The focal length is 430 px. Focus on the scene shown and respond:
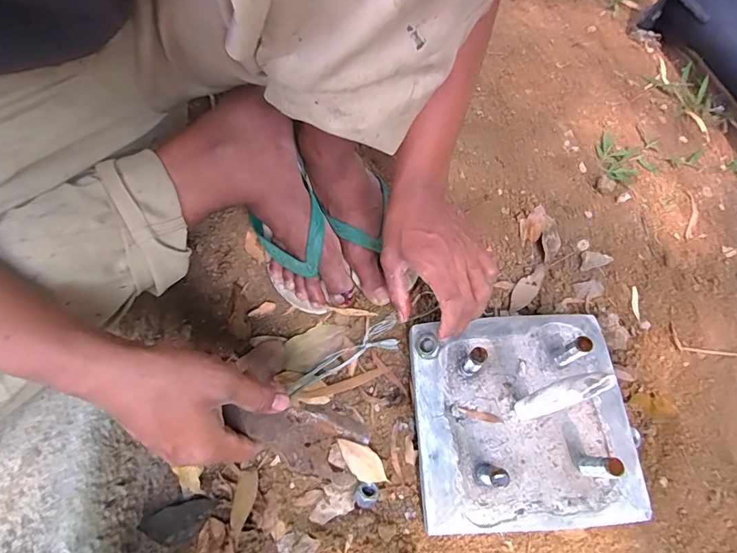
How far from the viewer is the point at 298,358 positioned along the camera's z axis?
511 mm

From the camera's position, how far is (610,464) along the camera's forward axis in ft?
1.132

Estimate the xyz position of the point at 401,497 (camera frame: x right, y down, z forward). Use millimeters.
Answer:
(36, 227, 450)

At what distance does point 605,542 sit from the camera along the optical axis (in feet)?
1.467

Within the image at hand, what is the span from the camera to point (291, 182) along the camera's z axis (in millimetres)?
459

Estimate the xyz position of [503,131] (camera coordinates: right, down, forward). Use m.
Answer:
(0.199, -0.212, 0.614)

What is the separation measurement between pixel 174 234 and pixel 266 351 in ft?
0.572

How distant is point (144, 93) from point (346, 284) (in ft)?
0.862

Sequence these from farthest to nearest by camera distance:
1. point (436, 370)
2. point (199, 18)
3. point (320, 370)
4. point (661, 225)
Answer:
point (661, 225) > point (320, 370) > point (436, 370) > point (199, 18)

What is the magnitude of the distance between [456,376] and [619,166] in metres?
0.422

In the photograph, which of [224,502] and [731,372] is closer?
[224,502]

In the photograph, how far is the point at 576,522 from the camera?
0.385m

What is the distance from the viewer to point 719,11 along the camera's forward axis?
63.1 centimetres

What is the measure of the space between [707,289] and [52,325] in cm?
72.5

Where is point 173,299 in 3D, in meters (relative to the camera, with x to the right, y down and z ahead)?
(-0.228, 0.026, 0.531)

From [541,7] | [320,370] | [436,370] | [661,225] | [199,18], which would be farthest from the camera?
[541,7]

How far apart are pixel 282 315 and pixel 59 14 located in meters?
0.352

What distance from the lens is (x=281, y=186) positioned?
1.473 feet

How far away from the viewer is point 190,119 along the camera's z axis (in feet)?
1.963

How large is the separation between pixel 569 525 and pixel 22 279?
48.3cm

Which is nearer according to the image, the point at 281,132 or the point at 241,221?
the point at 281,132

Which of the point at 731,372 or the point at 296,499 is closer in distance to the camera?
the point at 296,499

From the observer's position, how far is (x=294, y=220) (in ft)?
1.519
